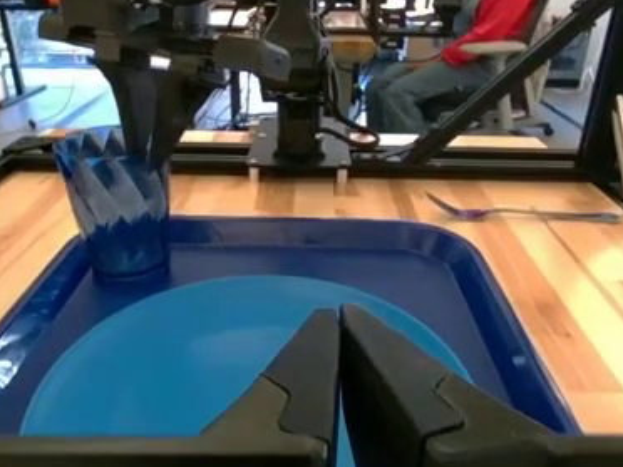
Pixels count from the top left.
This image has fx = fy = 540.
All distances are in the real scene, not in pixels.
Input: What distance separates the point at 81,7 from the point at 491,186? Tell me briefly.
Output: Approximately 506 millimeters.
Input: What distance separates the point at 585,400 from the point at 546,255? Tell me briefly.
Output: Approximately 200 millimeters.
Input: What distance separates the point at 337,354 from the point at 9,89? Tell me briefly.
Output: Approximately 4154 millimeters.
Input: So how far away from us is the point at 585,400 in this picture? Tell me briefly.
Output: About 353 millimeters from the camera.
Input: From where this photo was taken, how far away is the point at 9,89? Tell me briefly.
Output: 3555 millimeters from the camera.
Input: For this photo, is the point at 546,255 or the point at 15,129 closer to the camera? Tell me briefly.
Output: That's the point at 546,255.
Input: Which one's further back, the point at 491,186 or the point at 337,354? Tell me briefly.
Output: The point at 491,186 is farther.
Input: For this image, determine the depth of the point at 81,7. Tell me briefly.
Output: Maybe 331 millimeters.
